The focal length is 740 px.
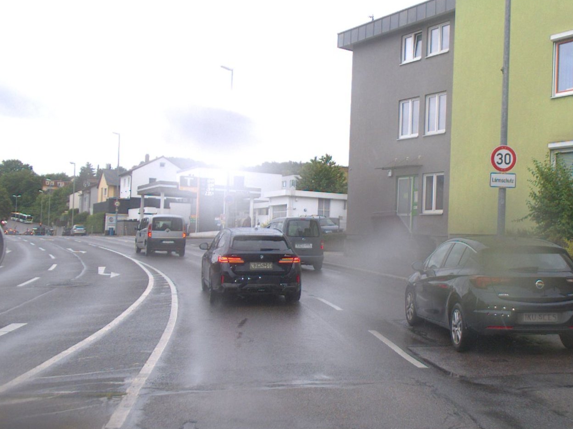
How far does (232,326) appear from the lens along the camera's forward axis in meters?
11.9

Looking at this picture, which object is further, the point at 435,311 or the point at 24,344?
the point at 435,311

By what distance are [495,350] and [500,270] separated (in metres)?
0.92

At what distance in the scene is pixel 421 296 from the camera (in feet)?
39.1

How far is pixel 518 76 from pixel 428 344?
15.9m

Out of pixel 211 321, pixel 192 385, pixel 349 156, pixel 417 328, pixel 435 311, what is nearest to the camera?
pixel 192 385

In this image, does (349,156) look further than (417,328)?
Yes

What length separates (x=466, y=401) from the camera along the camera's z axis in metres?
8.48

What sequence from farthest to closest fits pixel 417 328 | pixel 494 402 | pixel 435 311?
pixel 417 328
pixel 435 311
pixel 494 402

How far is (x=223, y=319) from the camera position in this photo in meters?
13.4

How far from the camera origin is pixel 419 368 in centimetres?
816

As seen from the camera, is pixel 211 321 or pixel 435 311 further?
pixel 211 321

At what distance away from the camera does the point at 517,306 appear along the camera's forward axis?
8579 mm

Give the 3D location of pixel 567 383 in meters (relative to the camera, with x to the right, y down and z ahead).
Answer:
(3.25, 1.87, 8.32)

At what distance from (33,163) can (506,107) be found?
21274mm

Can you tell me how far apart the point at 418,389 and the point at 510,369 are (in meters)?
1.83

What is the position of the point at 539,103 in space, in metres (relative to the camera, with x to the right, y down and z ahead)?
(8.00, -3.37, 22.90)

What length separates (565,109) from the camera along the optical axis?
22.0m

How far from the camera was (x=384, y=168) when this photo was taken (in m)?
32.8

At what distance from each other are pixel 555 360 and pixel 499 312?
843 mm

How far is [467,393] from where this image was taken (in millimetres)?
8514

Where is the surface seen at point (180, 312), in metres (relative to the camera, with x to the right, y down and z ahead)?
(-1.95, 1.74, 13.92)

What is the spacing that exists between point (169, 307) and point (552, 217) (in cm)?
1114
